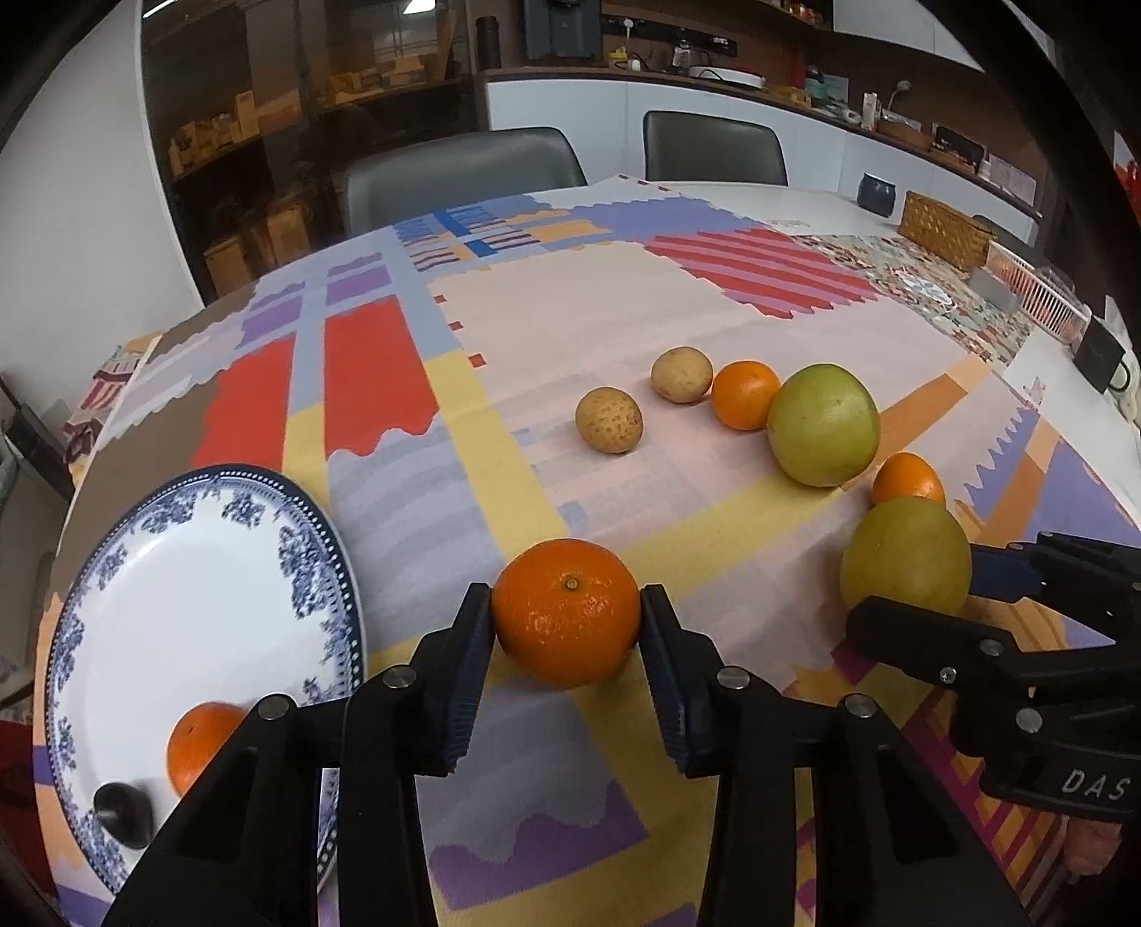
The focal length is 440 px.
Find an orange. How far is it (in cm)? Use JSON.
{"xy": [567, 621], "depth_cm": 10.0}
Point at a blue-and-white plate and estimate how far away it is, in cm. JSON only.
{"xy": [192, 571], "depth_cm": 14.0}
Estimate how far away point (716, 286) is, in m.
0.291
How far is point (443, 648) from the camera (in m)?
0.088
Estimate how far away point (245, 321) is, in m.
0.321
